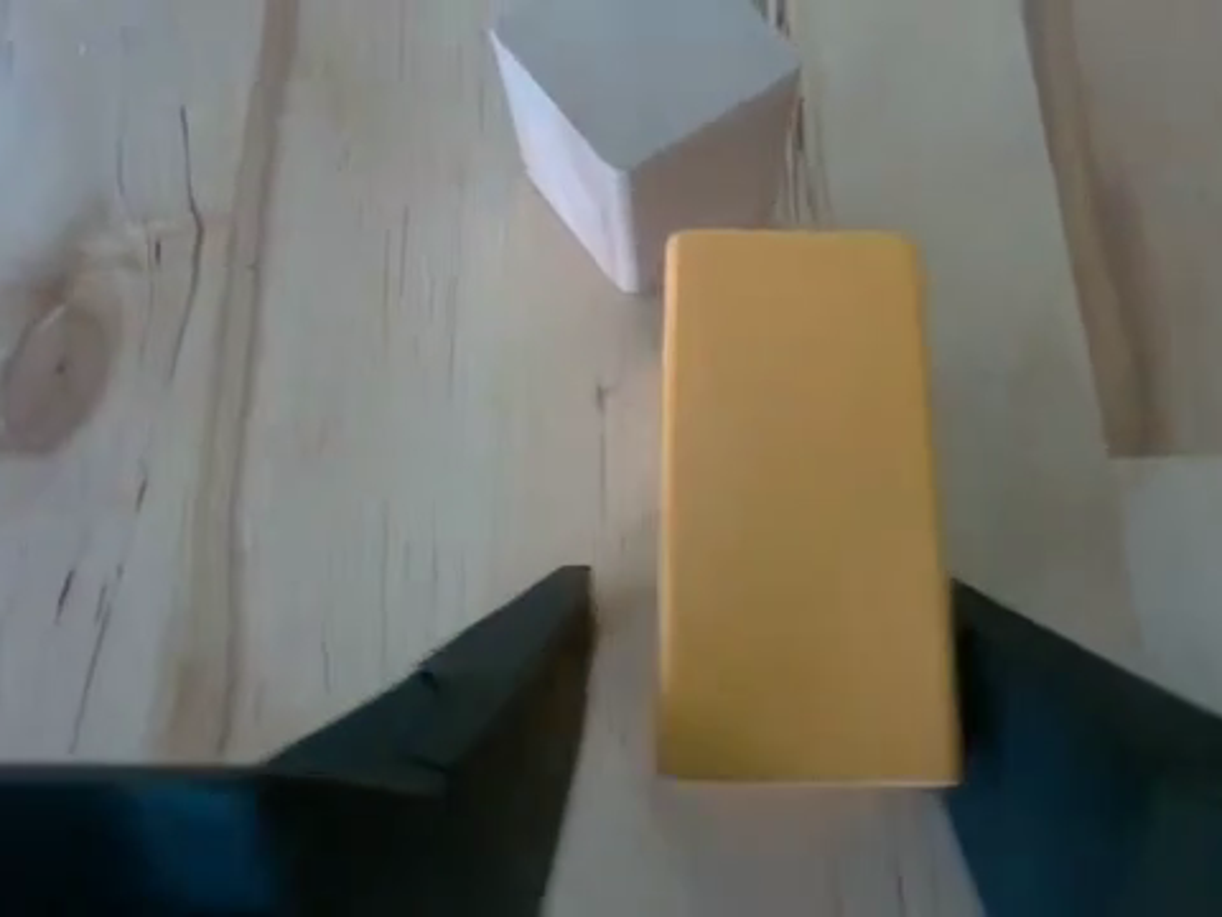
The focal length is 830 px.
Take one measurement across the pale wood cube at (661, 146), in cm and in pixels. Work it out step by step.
True size: about 3.8 cm
Endpoints: (520, 146), (785, 146)
Size in the image = 785 - 520 = 265 px
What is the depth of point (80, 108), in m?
0.138
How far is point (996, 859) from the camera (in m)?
0.082
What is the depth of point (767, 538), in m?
0.080
